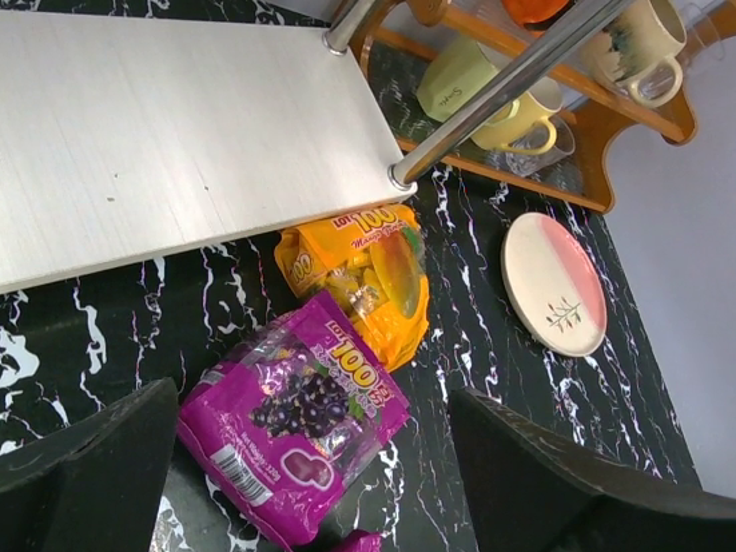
Camera directions only: what left/right, up/down and forward/back move takes the orange bag at (363, 254) to the purple candy bag at (283, 424)? Measure in mm. Count right and up and forward as positive.

[-64, -133, -79]

Is the width of the purple candy bag at (283, 424) too great for fingers that open to 300 millimetres?

no

